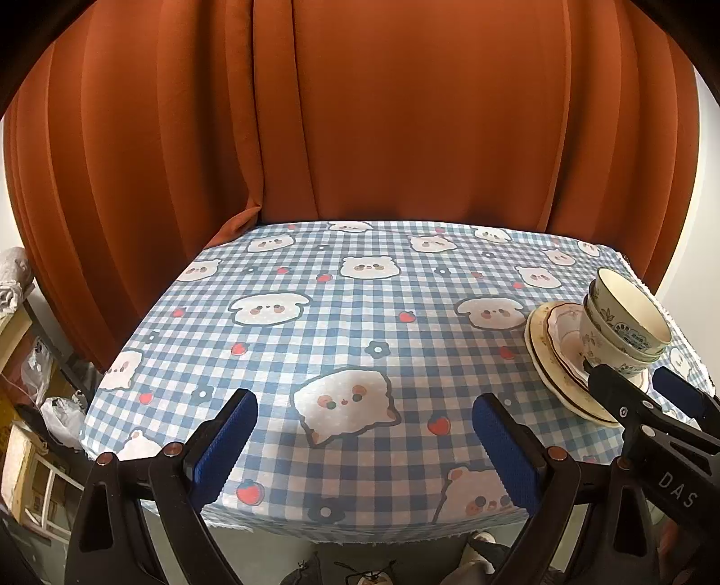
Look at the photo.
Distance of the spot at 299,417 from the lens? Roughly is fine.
about 252 mm
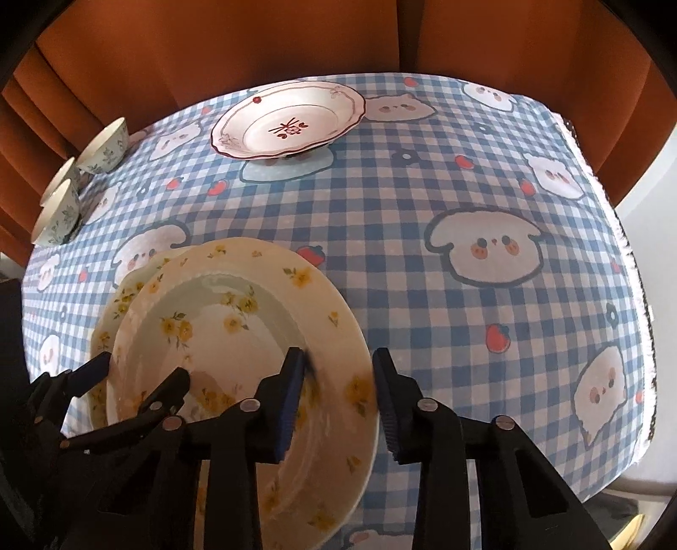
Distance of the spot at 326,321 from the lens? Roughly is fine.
about 116 mm
